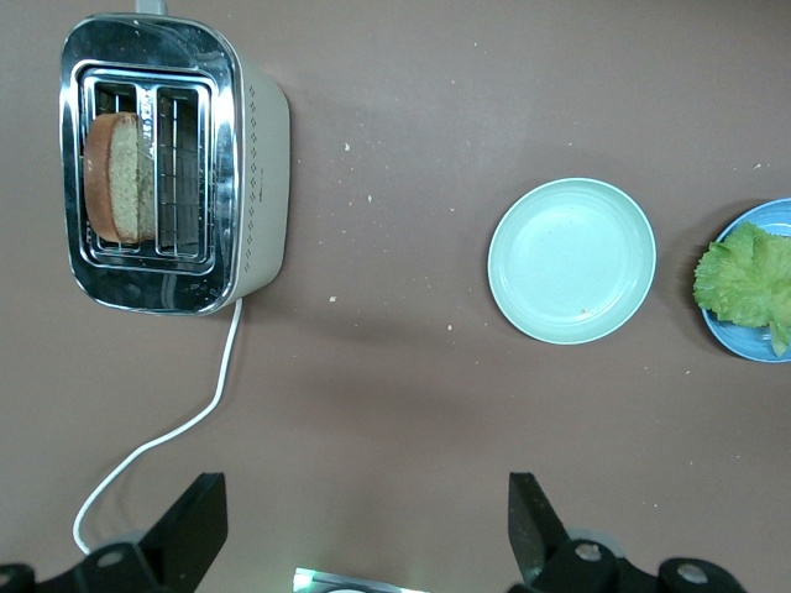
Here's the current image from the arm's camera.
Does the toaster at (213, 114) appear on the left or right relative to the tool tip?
left

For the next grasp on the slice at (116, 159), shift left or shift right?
left

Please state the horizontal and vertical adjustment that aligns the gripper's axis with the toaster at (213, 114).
144 millimetres left and 196 millimetres up

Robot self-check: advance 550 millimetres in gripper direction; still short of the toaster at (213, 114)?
no

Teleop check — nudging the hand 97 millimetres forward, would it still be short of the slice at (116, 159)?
yes

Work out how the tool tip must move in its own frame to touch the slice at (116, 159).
208 millimetres left, 153 millimetres up and 216 millimetres forward

